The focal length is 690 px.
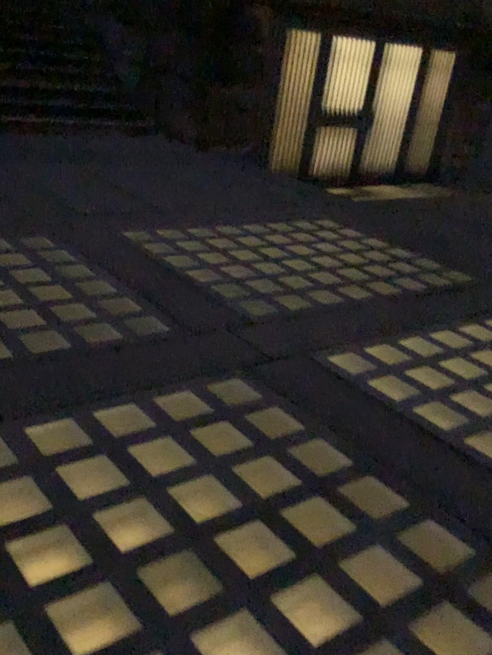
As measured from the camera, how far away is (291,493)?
2.34m

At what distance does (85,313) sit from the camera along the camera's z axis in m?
3.43

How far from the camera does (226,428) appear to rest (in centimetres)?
266

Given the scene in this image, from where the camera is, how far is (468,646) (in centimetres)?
183

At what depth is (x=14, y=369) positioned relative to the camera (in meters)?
2.84

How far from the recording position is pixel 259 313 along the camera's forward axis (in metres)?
3.76

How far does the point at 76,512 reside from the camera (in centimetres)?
208

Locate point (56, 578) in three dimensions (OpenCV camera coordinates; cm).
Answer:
(-51, 68, 183)

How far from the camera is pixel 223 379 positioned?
301cm

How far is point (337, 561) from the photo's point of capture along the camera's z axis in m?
2.05

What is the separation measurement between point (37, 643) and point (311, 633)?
0.69m

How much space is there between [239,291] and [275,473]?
177cm

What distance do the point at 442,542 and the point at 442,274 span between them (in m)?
3.00

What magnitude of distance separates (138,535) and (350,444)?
988mm

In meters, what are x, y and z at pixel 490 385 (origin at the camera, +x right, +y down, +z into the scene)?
(1.17, 0.28, 3.32)

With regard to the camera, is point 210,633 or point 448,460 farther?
point 448,460

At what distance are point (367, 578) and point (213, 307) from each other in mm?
2008

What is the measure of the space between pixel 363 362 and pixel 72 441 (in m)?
1.53

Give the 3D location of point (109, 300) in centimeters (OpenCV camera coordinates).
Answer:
(-72, -14, 361)
